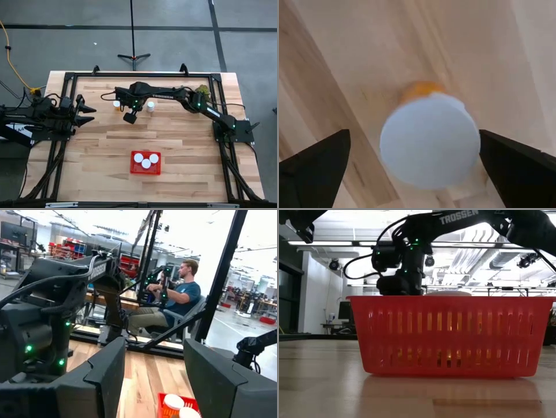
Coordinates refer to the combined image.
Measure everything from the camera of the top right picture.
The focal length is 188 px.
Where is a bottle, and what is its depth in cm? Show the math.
Pixel: (430, 139)
Edges: (406, 182), (457, 99)
Apparent size = √((457 − 406)² + (182 − 99)²) = 97 px
Real size ≈ 4.6 cm
Distance = focal length × real size / apparent size = 188 × 4.6 / 97 = 8.9 cm
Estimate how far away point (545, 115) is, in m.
0.14
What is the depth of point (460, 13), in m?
0.13
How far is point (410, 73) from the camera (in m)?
0.14
